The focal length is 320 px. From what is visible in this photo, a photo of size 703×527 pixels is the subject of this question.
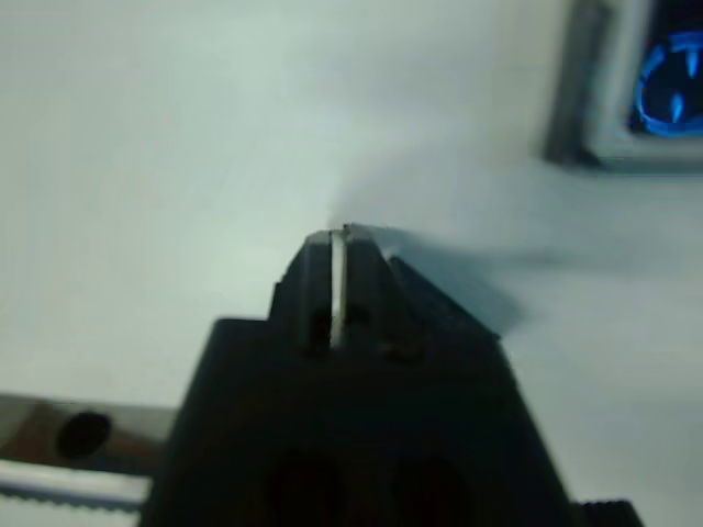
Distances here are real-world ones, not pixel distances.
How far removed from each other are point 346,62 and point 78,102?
0.104 meters

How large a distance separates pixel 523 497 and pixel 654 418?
160 mm

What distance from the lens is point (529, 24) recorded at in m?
0.095

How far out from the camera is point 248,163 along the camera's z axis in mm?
123

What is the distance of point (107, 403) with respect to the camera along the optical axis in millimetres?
176

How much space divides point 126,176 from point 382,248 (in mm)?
107

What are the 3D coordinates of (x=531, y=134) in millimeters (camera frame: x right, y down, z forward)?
(65, -43, 106)

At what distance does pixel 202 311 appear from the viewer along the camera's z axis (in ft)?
0.494

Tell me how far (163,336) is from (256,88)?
0.121m

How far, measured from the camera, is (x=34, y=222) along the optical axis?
14.3 centimetres

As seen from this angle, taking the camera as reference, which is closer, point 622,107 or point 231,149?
point 622,107

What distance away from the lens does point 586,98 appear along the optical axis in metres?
0.093

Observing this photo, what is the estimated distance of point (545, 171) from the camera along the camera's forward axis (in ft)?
0.357

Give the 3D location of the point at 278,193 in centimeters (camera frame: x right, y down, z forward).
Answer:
(-2.1, -2.8, 12.6)

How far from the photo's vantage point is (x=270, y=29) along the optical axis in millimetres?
106

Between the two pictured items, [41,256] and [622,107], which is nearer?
[622,107]

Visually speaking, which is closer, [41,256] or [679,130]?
[679,130]

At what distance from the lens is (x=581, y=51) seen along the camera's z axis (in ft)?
0.296

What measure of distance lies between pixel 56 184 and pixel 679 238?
238 millimetres

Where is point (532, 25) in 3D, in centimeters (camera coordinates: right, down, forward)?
(5.9, -7.1, 9.5)

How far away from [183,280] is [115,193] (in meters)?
0.045
